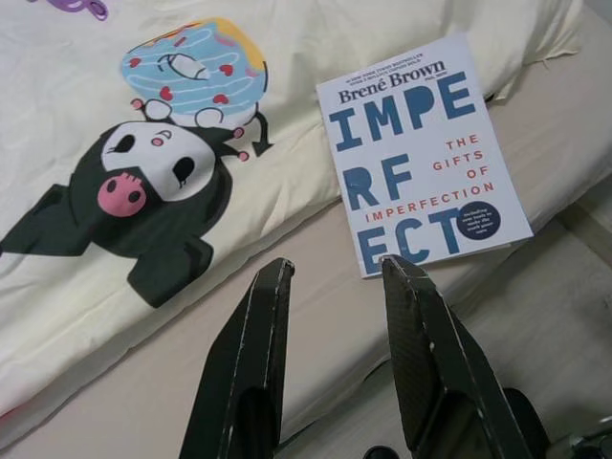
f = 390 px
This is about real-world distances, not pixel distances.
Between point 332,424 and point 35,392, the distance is 50.4 cm.
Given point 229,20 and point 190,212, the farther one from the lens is point 229,20.
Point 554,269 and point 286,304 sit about 88.8 cm from each other.
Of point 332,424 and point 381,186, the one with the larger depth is point 332,424.
